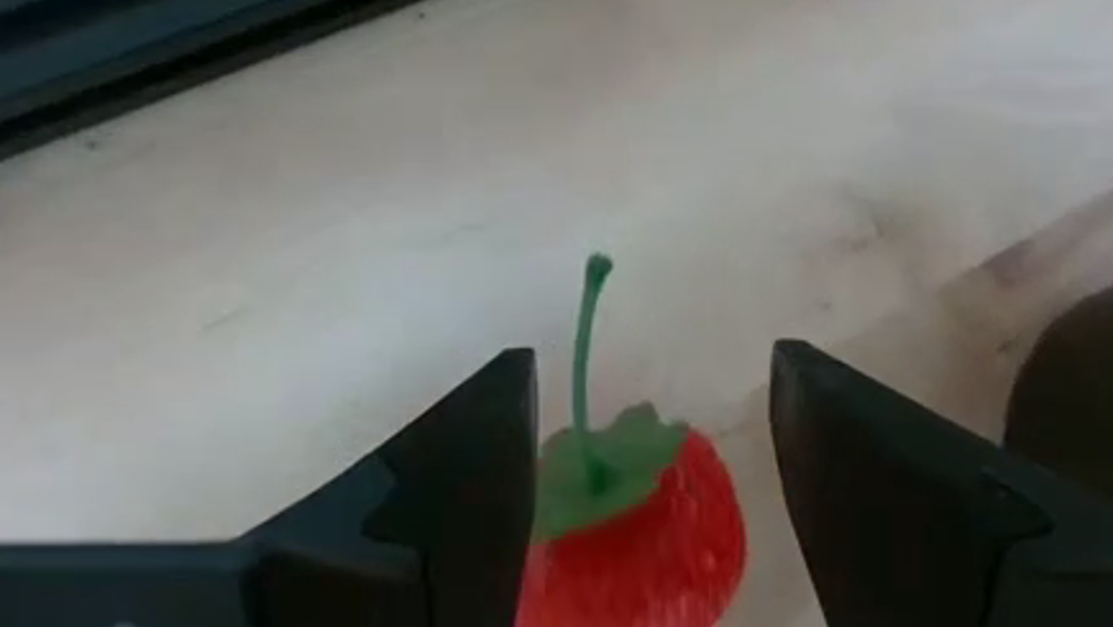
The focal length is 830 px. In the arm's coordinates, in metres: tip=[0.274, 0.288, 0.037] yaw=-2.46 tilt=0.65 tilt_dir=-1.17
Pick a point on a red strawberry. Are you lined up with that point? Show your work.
Red strawberry: pixel (635, 559)
Going straight down, the gripper lands at: (582, 403)
Error right in the image ~ 0.005 m
Error up in the image ~ -0.024 m
Image right, in the arm's axes = (cos(yaw), sin(yaw)) = (cos(-2.46), sin(-2.46)) = (-0.777, -0.630)
Image up, in the arm's axes = (-sin(yaw), cos(yaw)) = (0.630, -0.777)
Move = error right * image right + error up * image up = 0.005 * (-0.777, -0.630) + (-0.024) * (0.630, -0.777) = (-0.019, 0.015) m
Goal = tip + move = (0.274, 0.288) + (-0.019, 0.015) = (0.255, 0.303) m
Distance to move = sqrt((-0.019)**2 + 0.015**2) = 0.024 m
Lined up (within 0.02 m)? 0.024 >= 0.02, so no
